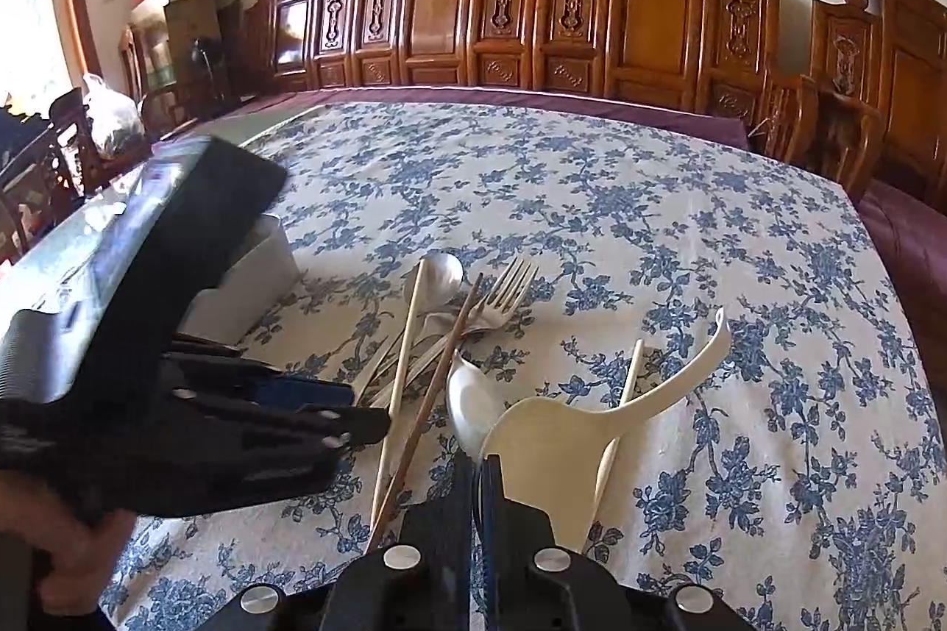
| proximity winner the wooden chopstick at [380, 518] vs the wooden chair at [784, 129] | the wooden chopstick |
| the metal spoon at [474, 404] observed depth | 24 cm |
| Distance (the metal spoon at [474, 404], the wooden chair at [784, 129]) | 85 cm |
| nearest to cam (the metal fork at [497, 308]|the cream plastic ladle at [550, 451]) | the cream plastic ladle |
